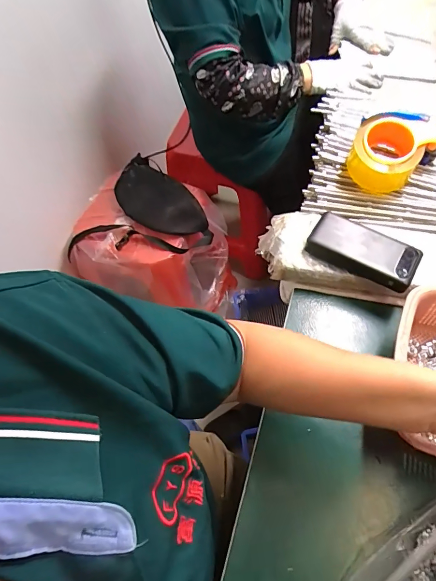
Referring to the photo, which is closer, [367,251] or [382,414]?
[382,414]

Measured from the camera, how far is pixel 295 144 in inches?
37.78

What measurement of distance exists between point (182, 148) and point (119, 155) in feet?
1.19

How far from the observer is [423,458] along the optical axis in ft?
1.28

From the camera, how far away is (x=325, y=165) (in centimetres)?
59.8

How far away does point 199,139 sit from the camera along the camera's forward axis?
1.03 meters

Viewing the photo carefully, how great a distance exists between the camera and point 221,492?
480 mm

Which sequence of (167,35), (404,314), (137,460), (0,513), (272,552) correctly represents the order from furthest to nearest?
(167,35)
(404,314)
(272,552)
(137,460)
(0,513)

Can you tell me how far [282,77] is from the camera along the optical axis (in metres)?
0.78

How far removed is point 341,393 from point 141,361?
0.20 metres

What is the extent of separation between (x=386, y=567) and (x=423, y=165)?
0.57 m

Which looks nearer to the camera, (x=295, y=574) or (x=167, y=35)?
(x=295, y=574)

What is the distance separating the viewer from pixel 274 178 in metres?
1.02

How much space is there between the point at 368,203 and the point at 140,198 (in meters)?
0.57

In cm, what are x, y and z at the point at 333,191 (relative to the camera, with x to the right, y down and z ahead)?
(18.8, -15.5, 58.5)

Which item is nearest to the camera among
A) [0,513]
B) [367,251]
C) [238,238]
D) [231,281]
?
[0,513]

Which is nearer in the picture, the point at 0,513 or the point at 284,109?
the point at 0,513

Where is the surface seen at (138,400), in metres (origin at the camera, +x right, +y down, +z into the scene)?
(-0.048, 0.068, 0.221)

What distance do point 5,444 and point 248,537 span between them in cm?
32.1

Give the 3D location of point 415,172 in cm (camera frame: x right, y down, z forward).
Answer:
(31.6, -18.5, 56.8)

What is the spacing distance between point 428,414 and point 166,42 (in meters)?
0.83

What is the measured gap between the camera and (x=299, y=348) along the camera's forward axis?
0.36 metres

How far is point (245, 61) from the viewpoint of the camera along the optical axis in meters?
0.78
